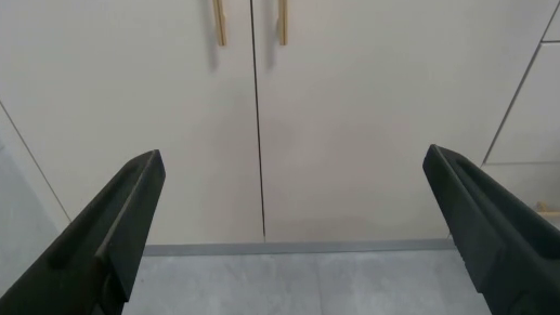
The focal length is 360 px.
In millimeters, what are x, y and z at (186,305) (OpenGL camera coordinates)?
(-202, -321, -741)

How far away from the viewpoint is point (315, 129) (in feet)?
1.876

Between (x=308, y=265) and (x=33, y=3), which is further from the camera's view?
(x=308, y=265)

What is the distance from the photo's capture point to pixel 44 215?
64.0 cm

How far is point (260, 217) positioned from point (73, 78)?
39.7cm

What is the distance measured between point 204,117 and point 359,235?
420 mm

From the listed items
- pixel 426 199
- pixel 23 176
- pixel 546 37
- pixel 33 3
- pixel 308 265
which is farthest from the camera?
pixel 308 265

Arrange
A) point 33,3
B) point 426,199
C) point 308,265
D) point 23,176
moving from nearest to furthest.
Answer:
point 33,3, point 23,176, point 426,199, point 308,265

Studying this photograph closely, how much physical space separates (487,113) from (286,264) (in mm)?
514

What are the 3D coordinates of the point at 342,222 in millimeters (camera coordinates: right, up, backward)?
(128, -134, -724)

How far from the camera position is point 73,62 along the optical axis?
478mm

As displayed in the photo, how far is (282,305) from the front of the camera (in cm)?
74.7

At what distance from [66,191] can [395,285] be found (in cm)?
70.6

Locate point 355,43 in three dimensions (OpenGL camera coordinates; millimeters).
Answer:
(102, 153, -488)

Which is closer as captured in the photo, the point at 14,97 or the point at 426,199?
the point at 14,97

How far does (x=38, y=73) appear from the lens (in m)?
0.484

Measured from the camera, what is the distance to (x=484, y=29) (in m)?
0.488

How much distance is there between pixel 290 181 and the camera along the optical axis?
2.103ft

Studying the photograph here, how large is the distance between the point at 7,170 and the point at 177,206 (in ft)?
0.918

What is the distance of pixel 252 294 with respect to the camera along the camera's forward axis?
76.4 cm

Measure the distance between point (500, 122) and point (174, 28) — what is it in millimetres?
528

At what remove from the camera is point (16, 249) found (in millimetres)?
570
